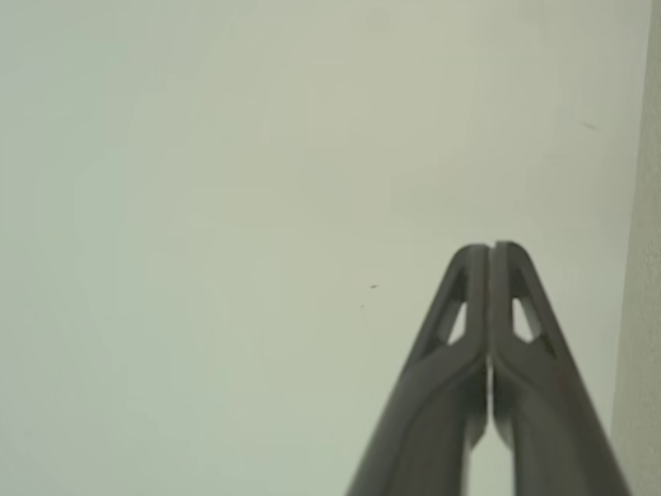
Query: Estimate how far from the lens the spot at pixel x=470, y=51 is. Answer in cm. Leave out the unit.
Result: 55.4
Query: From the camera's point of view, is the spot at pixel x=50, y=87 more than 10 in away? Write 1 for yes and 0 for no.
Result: 1
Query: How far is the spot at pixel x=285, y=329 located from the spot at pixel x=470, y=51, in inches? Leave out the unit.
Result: 12.9
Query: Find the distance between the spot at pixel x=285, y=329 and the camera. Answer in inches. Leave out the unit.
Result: 26.0
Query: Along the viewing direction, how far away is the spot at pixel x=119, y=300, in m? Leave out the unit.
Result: 0.681
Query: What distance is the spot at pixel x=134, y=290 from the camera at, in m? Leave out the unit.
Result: 0.675
